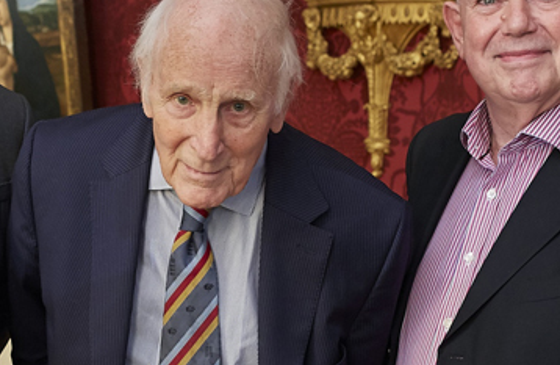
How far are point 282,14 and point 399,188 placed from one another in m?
2.03

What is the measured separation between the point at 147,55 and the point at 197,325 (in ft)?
1.59

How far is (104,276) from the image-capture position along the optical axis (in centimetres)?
192

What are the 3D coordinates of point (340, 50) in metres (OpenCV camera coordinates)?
(0.22, -0.48, 3.98)

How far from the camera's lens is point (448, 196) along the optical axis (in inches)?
84.9

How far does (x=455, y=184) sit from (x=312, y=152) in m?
0.30

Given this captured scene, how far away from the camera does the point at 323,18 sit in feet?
12.8

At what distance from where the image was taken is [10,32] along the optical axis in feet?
15.9

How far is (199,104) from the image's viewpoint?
6.03 feet

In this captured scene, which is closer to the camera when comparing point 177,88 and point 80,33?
point 177,88

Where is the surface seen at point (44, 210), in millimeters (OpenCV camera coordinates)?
(-451, 54, 2044)

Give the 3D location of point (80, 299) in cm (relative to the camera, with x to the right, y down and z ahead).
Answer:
(-36, 21, 195)

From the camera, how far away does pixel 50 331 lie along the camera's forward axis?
202 centimetres

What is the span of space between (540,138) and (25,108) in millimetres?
1074

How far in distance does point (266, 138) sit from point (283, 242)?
19 cm

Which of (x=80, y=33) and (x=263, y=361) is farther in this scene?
(x=80, y=33)

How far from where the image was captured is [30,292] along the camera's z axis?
2136mm

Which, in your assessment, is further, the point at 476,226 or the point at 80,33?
the point at 80,33

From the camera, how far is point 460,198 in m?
2.12

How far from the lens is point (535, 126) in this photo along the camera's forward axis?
1921mm

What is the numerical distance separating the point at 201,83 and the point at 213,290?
1.23 feet
